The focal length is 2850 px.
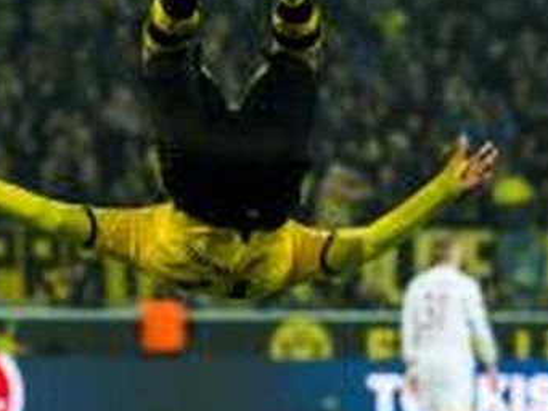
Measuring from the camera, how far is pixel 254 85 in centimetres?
1492

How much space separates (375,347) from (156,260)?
23806mm

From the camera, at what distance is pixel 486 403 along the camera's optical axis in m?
38.0

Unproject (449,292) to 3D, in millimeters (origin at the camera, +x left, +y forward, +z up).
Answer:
(-1640, 26707, -820)

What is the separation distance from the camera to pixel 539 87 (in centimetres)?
4123

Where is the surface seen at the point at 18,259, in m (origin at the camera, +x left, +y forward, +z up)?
(3.31, 36.87, -0.70)

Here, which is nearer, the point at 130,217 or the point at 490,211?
the point at 130,217

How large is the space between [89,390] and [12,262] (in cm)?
196

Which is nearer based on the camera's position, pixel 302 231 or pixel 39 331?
pixel 302 231

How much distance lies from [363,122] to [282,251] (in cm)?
2499

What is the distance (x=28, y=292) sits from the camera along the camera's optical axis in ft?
121

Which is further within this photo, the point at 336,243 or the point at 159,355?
the point at 159,355

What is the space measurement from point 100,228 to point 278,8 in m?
1.51

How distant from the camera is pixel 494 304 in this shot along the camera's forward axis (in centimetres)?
3835

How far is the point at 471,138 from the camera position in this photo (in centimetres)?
4005

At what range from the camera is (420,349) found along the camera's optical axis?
26804 millimetres

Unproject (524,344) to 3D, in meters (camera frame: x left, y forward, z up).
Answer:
(-3.39, 38.56, -1.88)

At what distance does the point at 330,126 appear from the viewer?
3938 cm

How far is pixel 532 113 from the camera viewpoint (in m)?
40.8

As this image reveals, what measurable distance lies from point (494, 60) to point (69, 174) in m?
7.48

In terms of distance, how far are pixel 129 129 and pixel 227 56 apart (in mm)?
2220
